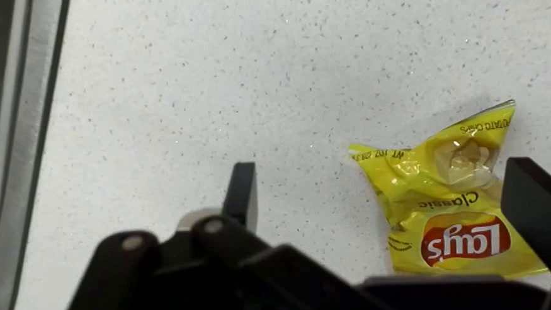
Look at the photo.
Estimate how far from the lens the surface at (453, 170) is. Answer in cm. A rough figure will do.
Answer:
34 cm
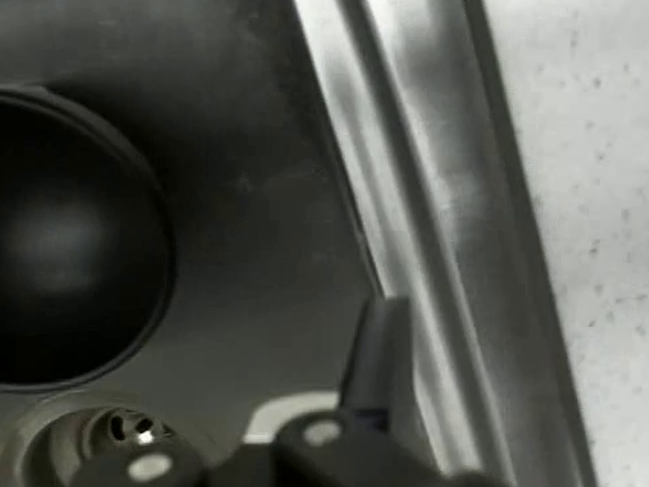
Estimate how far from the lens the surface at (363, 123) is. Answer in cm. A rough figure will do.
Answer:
29 cm
